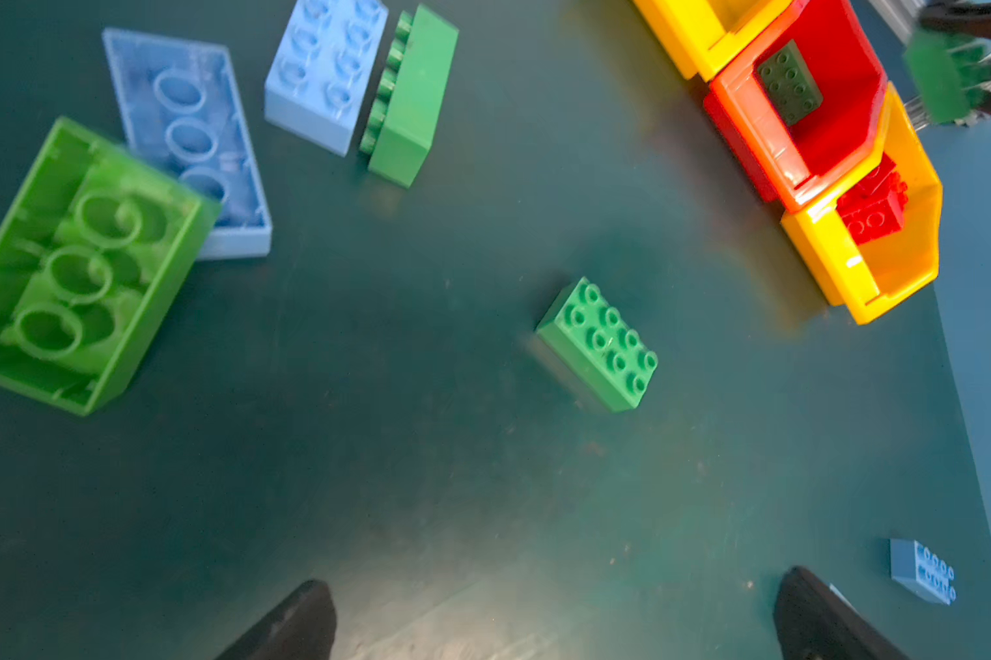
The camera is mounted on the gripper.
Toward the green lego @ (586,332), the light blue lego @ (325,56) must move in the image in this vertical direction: down.
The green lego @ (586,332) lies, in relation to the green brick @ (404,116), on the right side of it in the image.
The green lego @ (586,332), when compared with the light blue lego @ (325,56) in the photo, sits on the right.
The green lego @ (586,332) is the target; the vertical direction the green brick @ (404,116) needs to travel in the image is down.
